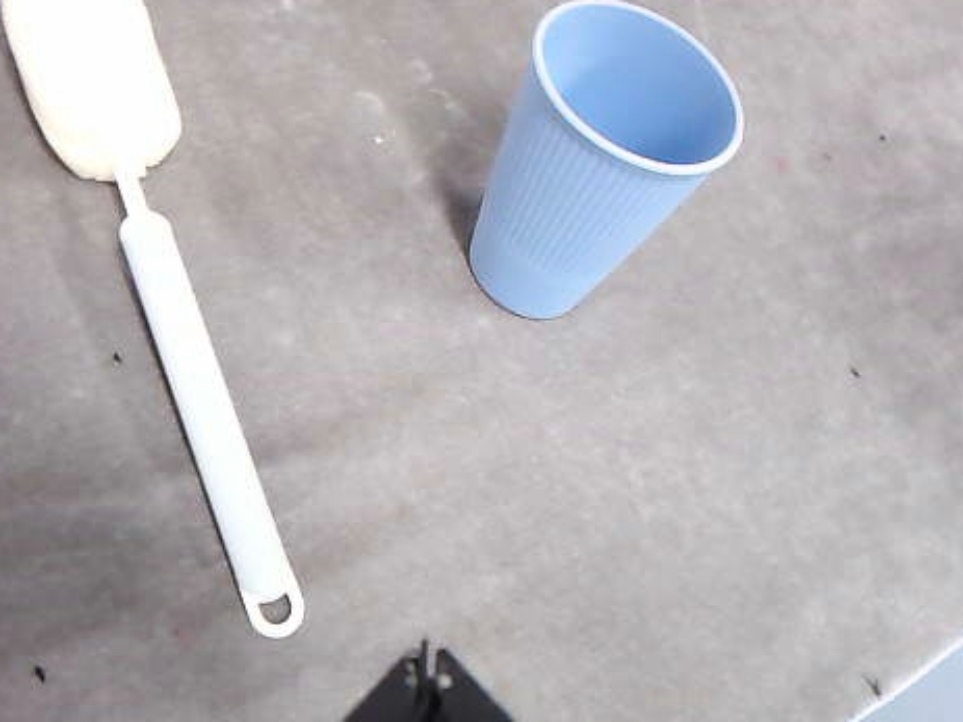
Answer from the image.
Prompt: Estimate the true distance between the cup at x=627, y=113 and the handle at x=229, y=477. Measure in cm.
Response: roughly 21.3 centimetres

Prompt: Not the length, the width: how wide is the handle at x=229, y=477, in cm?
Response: 1.8 centimetres wide.

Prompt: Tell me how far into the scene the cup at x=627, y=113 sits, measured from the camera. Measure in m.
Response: The depth is 0.376 metres.

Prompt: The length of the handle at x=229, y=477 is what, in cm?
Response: Probably 16.8 centimetres.

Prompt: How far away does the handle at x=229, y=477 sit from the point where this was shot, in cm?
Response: 32.7 centimetres.

